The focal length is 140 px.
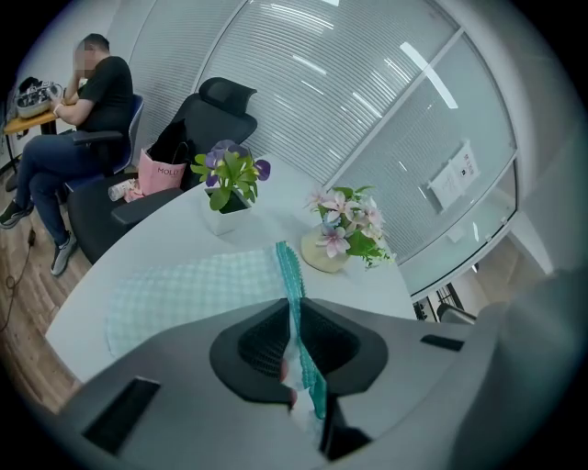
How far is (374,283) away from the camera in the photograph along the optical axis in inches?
17.57

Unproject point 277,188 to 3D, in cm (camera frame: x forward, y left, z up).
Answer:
(49.1, 5.8, 16.2)

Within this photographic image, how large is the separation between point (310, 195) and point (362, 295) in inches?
12.71

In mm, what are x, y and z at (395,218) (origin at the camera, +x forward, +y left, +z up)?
(877, -750, 109)

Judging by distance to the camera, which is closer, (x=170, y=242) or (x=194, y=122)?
(x=170, y=242)

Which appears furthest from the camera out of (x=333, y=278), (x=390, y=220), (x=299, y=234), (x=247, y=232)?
(x=390, y=220)

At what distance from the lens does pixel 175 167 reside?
0.423 meters

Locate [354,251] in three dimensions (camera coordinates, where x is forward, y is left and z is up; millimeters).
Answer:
(274, -128, -40)

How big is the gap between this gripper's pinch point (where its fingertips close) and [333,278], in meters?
0.264

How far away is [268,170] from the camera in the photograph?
0.205 m

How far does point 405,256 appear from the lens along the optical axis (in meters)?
1.066

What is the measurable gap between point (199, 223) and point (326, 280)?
1.001 feet

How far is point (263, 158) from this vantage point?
2.066 feet

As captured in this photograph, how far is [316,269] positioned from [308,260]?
37 mm

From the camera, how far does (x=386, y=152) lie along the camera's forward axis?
65.6 centimetres

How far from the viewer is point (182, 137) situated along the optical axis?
0.469 metres

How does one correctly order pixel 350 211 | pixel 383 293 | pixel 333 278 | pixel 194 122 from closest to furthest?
pixel 350 211
pixel 333 278
pixel 383 293
pixel 194 122

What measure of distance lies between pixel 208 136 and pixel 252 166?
592 millimetres

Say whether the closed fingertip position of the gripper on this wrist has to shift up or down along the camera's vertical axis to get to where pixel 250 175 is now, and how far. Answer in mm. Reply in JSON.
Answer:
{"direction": "up", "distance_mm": 138}

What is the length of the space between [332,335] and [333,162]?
0.856m

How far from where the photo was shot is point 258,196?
1.296 ft

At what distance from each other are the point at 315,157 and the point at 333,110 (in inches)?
11.01

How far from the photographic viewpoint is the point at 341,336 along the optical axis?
6.2 cm

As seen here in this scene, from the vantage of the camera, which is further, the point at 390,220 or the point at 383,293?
the point at 390,220

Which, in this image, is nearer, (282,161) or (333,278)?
(333,278)

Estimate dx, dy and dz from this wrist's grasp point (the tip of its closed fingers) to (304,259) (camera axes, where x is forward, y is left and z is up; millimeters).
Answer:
(214, -20, -9)

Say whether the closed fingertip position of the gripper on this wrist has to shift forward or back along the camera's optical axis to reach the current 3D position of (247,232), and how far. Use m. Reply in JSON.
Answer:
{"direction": "forward", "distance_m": 0.177}
